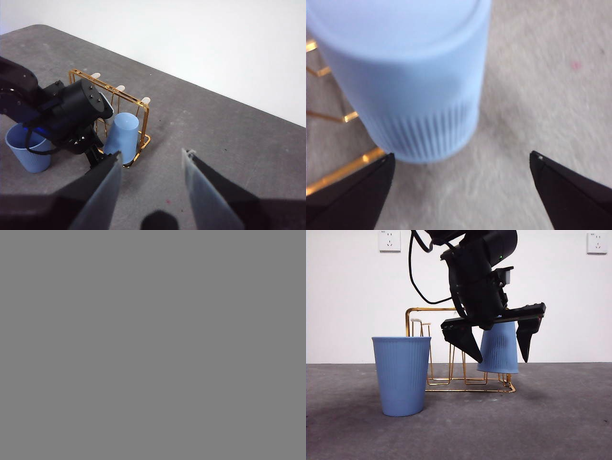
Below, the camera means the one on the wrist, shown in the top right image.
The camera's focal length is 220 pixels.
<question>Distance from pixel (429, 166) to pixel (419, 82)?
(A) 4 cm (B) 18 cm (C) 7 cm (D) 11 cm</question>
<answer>(D)</answer>
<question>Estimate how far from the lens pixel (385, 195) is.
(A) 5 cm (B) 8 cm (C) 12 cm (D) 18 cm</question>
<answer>(C)</answer>
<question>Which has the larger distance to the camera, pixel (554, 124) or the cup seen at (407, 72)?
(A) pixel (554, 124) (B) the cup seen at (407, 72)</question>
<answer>(A)</answer>
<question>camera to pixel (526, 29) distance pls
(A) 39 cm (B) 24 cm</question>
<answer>(B)</answer>
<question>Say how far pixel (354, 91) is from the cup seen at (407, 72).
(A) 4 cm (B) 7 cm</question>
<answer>(A)</answer>
